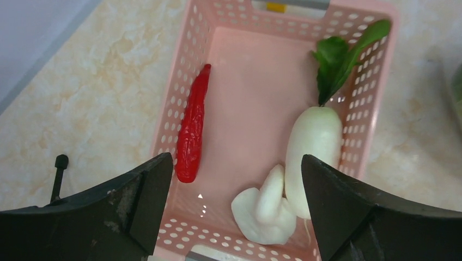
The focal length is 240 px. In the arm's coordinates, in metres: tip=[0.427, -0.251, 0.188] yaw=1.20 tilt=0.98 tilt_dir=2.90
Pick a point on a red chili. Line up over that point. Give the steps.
Red chili: at (188, 145)
Where the gripper would land: (258, 157)
Offset right in the image ≈ -0.082 m
Offset up in the image ≈ 0.014 m
Image right, in the arm's axes = (cos(yaw), sin(yaw)) = (cos(1.20), sin(1.20)) = (0.362, 0.932)
Image up, in the arm's axes = (-sin(yaw), cos(yaw)) = (-0.932, 0.362)
Move = offset right × image right + offset up × image up = -0.082 × (0.362, 0.932) + 0.014 × (-0.932, 0.362) = (-0.043, -0.071) m
Goal = tip + move = (0.427, -0.251) + (-0.043, -0.071) = (0.384, -0.322) m
Length of the move = √((-0.043)² + (-0.071)²) = 0.083 m
Lined up before the move (within 0.02 m)? 0.083 ≥ 0.02, so no
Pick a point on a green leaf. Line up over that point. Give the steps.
Green leaf: at (337, 59)
Where the gripper would land: (258, 157)
Offset right in the image ≈ 0.096 m
Offset up in the image ≈ 0.114 m
Image right, in the arm's axes = (cos(yaw), sin(yaw)) = (cos(1.20), sin(1.20)) = (0.362, 0.932)
Image up, in the arm's axes = (-sin(yaw), cos(yaw)) = (-0.932, 0.362)
Move = offset right × image right + offset up × image up = 0.096 × (0.362, 0.932) + 0.114 × (-0.932, 0.362) = (-0.071, 0.131) m
Goal = tip + move = (0.427, -0.251) + (-0.071, 0.131) = (0.356, -0.120) m
Length of the move = √((-0.071)² + 0.131²) = 0.149 m
Lined up before the move (within 0.02 m)? 0.149 ≥ 0.02, so no
